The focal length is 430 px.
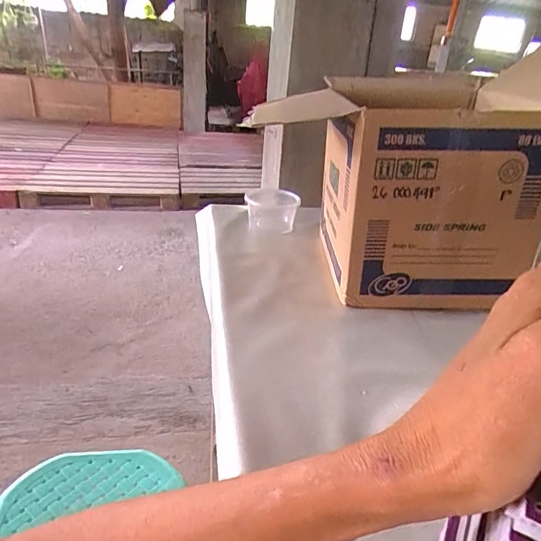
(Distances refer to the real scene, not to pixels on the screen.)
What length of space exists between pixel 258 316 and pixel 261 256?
0.614 feet

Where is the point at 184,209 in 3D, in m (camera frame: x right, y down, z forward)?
(-0.547, -0.390, 2.778)

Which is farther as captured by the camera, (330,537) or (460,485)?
(330,537)

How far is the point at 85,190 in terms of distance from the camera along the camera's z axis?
8.497 ft

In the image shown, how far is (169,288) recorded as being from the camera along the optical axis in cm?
208.5

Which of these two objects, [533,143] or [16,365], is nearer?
[533,143]

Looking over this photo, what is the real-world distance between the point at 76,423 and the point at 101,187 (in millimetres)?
1634

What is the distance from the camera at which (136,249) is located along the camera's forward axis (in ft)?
7.648

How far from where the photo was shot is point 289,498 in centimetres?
17.1

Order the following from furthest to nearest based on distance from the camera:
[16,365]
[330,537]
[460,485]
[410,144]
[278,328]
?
[16,365], [278,328], [410,144], [330,537], [460,485]

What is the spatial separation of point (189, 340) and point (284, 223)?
1.011m

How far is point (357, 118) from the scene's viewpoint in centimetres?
53.3

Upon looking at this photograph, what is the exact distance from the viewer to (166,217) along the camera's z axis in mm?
2658

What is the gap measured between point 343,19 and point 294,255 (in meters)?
0.529

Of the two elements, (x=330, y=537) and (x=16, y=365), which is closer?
(x=330, y=537)

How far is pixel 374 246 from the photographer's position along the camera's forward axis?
0.607 meters

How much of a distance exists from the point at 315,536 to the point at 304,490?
20 mm

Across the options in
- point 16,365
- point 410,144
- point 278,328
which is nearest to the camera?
point 410,144

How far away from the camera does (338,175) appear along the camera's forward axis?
2.147 ft

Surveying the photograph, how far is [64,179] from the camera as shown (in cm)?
264.4

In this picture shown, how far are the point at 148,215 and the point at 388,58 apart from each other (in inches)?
76.08

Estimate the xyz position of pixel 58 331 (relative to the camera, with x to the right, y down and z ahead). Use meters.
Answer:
(-0.865, 0.249, 1.772)

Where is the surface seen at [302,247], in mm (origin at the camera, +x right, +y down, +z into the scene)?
(61, -44, 832)
